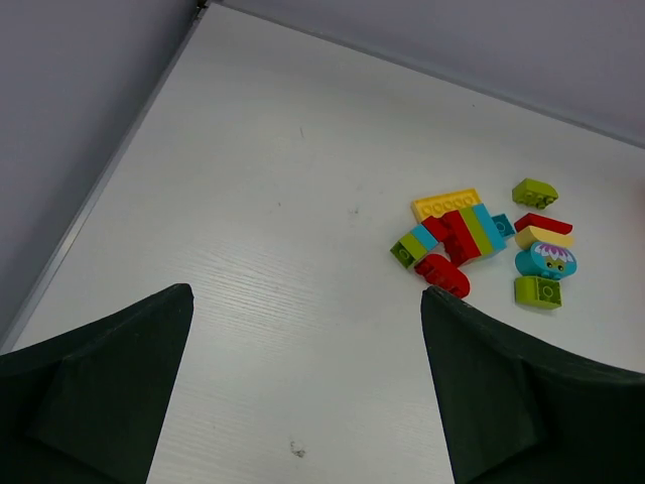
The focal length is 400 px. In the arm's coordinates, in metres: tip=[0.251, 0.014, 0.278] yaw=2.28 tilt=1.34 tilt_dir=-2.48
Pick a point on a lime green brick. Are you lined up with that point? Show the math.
Lime green brick: pixel (476, 229)
Going straight down, the gripper lands at: (261, 381)
Offset right in the picture ≈ 0.241 m
Offset up in the picture ≈ 0.177 m
Picture right, in the arm's axes = (cos(yaw), sin(yaw)) = (cos(2.28), sin(2.28)) = (-0.651, 0.759)
Picture up, in the arm's axes = (-sin(yaw), cos(yaw)) = (-0.759, -0.651)
Move = offset right × picture right + offset up × picture up = 0.241 × (-0.651, 0.759) + 0.177 × (-0.759, -0.651) = (-0.291, 0.068) m
New position = tip + move = (0.251, 0.014) + (-0.291, 0.068) = (-0.040, 0.082) m
Distance to move = √((-0.291)² + 0.068²) = 0.299 m
Lined up (within 0.02 m)? 0.299 ≥ 0.02, so no
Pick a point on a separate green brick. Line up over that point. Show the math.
Separate green brick: pixel (536, 291)
Going straight down, the gripper lands at: (261, 381)
Offset right in the picture ≈ 0.314 m
Offset up in the picture ≈ 0.106 m
Picture right, in the arm's axes = (cos(yaw), sin(yaw)) = (cos(2.28), sin(2.28)) = (-0.651, 0.759)
Picture up, in the arm's axes = (-sin(yaw), cos(yaw)) = (-0.759, -0.651)
Move = offset right × picture right + offset up × picture up = 0.314 × (-0.651, 0.759) + 0.106 × (-0.759, -0.651) = (-0.285, 0.169) m
New position = tip + move = (0.251, 0.014) + (-0.285, 0.169) = (-0.034, 0.183) m
Distance to move = √((-0.285)² + 0.169²) = 0.331 m
Lined up already (within 0.02 m)? 0.331 ≥ 0.02, so no
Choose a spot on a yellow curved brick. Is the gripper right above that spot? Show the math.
Yellow curved brick: pixel (531, 234)
Going straight down, the gripper lands at: (261, 381)
Offset right in the picture ≈ 0.318 m
Offset up in the picture ≈ 0.179 m
Picture right, in the arm's axes = (cos(yaw), sin(yaw)) = (cos(2.28), sin(2.28)) = (-0.651, 0.759)
Picture up, in the arm's axes = (-sin(yaw), cos(yaw)) = (-0.759, -0.651)
Move = offset right × picture right + offset up × picture up = 0.318 × (-0.651, 0.759) + 0.179 × (-0.759, -0.651) = (-0.343, 0.125) m
New position = tip + move = (0.251, 0.014) + (-0.343, 0.125) = (-0.092, 0.139) m
Distance to move = √((-0.343)² + 0.125²) = 0.365 m
Lined up (within 0.02 m)? 0.365 ≥ 0.02, so no
